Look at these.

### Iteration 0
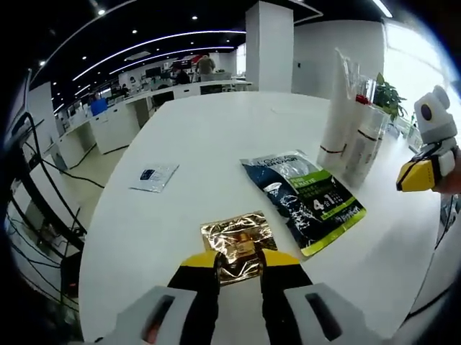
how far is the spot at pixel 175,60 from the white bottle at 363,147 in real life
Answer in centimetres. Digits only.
512.7
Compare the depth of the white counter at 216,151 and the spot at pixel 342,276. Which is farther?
white counter at 216,151
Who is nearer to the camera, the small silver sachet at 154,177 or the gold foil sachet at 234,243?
gold foil sachet

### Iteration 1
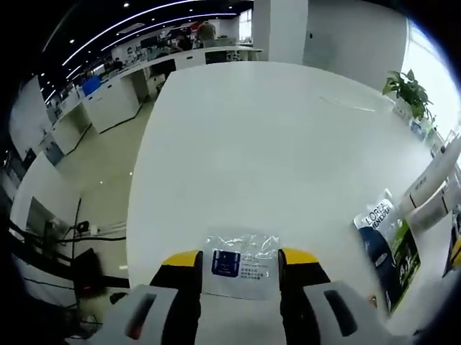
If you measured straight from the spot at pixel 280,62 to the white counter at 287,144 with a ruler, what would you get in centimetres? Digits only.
250.0
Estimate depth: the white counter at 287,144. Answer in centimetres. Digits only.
19.9
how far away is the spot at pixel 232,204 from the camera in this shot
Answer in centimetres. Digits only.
14.7
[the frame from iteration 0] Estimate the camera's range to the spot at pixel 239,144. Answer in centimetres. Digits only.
26.8

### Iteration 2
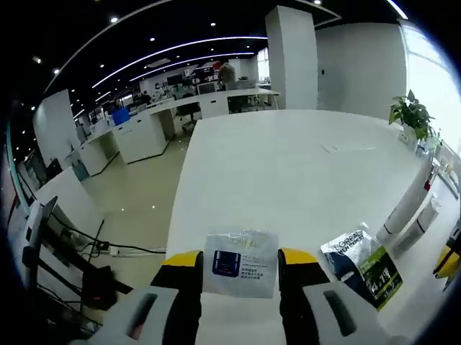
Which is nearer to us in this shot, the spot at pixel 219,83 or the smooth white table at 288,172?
smooth white table at 288,172
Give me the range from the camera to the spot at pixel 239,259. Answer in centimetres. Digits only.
9.8
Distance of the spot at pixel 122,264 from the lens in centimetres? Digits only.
81.8

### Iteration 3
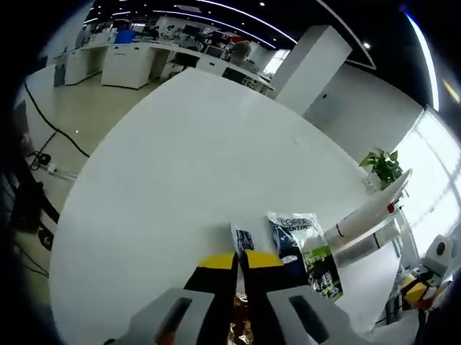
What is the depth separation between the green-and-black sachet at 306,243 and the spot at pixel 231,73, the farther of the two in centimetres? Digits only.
187.1
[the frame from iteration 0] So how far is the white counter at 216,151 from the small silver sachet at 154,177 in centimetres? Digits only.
10.8

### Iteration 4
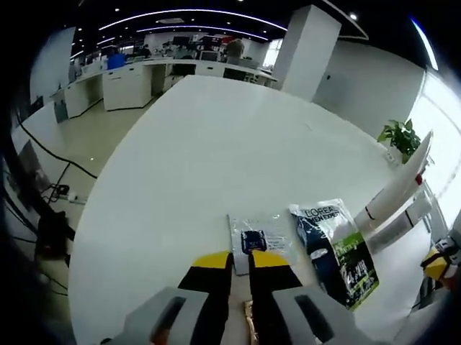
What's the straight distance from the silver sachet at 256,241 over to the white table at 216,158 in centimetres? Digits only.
11.8

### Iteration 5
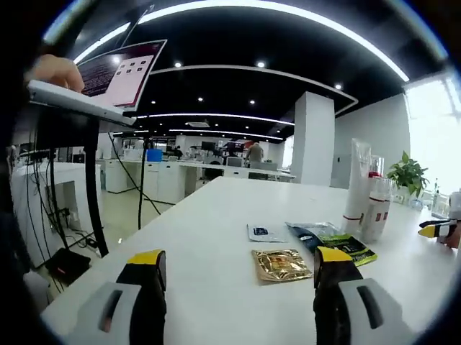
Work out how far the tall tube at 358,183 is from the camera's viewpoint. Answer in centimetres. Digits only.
21.7
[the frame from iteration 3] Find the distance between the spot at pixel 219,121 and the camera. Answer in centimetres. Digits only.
30.2
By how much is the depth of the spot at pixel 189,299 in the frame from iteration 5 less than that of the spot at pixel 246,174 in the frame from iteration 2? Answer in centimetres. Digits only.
25.9
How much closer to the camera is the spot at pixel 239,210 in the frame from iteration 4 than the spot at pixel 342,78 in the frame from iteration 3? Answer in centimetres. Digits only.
189.1
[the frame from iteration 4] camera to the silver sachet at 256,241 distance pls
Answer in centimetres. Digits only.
13.3
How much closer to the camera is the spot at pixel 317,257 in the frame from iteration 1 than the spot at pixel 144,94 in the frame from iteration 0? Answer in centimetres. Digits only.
167.1
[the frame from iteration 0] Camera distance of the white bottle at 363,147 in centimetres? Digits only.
14.1
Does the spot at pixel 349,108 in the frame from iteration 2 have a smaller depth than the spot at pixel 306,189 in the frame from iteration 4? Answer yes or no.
No.
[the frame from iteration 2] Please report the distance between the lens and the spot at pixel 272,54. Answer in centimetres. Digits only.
195.9
